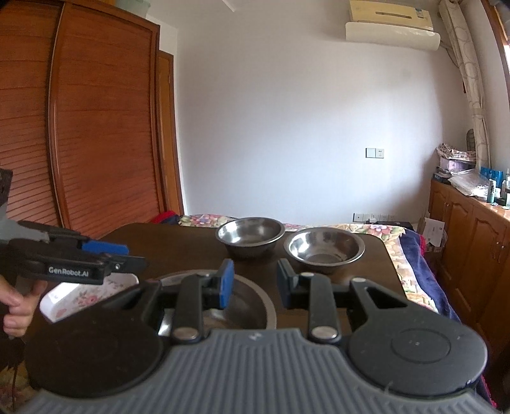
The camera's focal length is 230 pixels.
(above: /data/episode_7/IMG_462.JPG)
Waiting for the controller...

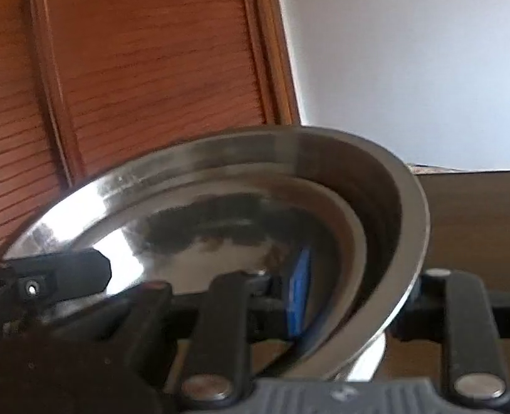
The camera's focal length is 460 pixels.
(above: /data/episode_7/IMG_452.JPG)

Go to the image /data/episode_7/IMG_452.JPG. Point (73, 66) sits 0.9 m from the camera.
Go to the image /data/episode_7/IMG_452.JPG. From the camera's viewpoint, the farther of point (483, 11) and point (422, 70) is point (422, 70).
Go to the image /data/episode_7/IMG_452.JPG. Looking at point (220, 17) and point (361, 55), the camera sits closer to point (220, 17).
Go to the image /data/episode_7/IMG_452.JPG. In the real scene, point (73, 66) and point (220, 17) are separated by 0.5 m, point to point.
